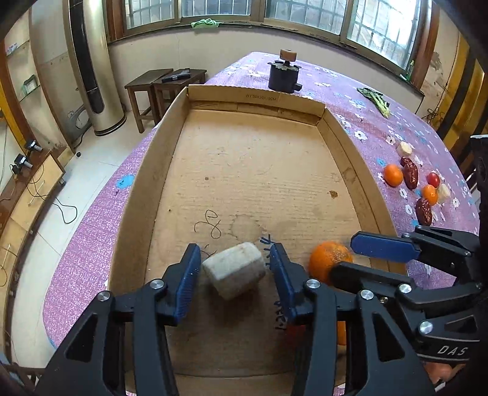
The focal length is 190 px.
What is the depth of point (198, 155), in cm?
18.6
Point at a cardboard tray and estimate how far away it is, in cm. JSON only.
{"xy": [146, 189], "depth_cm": 13.1}
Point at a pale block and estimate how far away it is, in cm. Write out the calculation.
Location: (233, 273)
Edges: (211, 282), (262, 256)
Span in the image = √((262 − 211)² + (282 − 256)²) = 57 px
True span ≈ 3.2 cm
Depth = focal length × true span ÷ span in the image = 190 × 3.2 ÷ 57 = 10.7 cm
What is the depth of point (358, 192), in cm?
17.1
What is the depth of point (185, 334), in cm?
9.6
